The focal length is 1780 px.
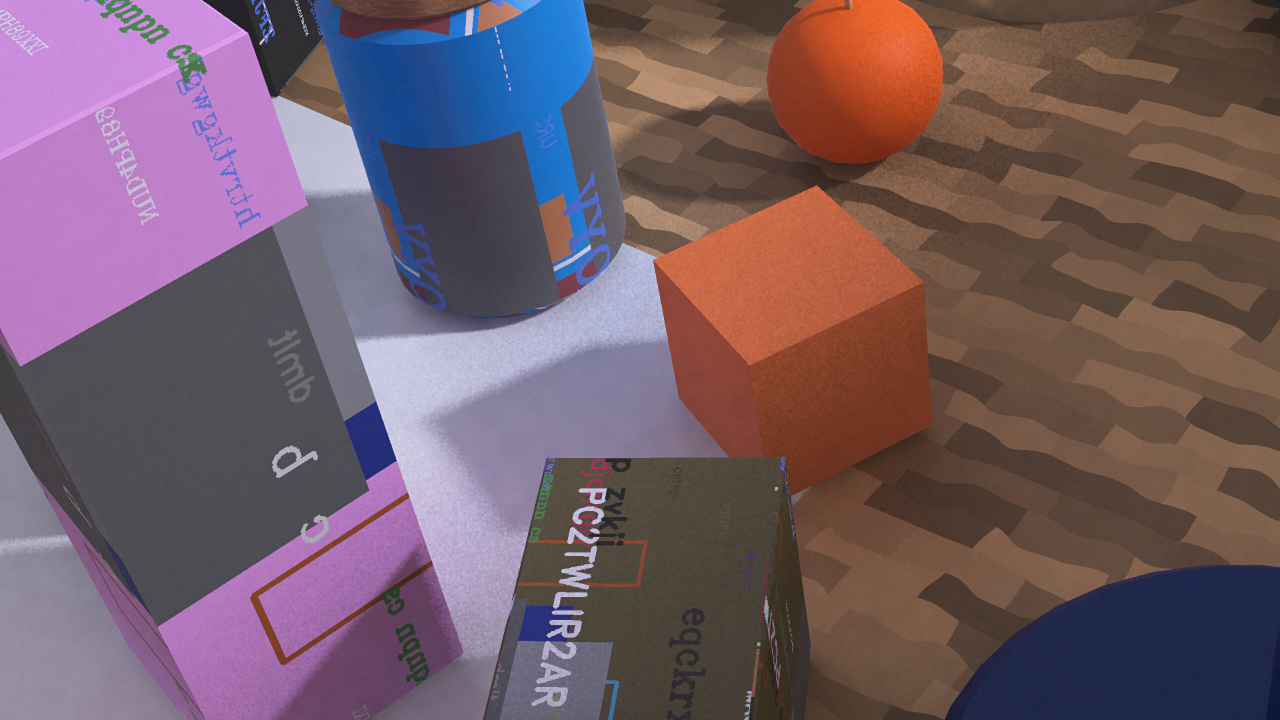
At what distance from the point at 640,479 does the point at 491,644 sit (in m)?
0.091

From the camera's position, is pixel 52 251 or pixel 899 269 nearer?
pixel 52 251

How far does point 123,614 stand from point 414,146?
0.164 metres

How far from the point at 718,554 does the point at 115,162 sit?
0.155m

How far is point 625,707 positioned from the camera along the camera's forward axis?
37.2 cm

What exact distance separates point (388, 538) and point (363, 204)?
22.9 centimetres

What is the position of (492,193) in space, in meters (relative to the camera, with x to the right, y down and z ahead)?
(-0.045, -0.051, 0.544)

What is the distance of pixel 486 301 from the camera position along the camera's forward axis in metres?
0.573

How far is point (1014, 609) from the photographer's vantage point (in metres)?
0.468

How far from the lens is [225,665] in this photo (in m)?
0.428

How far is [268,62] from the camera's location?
697 mm

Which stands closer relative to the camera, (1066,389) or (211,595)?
(211,595)

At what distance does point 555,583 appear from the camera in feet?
1.312

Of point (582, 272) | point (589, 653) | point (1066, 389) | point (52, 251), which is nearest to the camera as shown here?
point (52, 251)

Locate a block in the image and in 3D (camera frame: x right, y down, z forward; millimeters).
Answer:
[798, 338], at (42, -6, 474)

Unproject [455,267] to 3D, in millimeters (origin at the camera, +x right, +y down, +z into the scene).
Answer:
(-59, -29, 566)

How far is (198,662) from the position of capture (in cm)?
42.2

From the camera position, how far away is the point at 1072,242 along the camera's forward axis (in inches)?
22.54
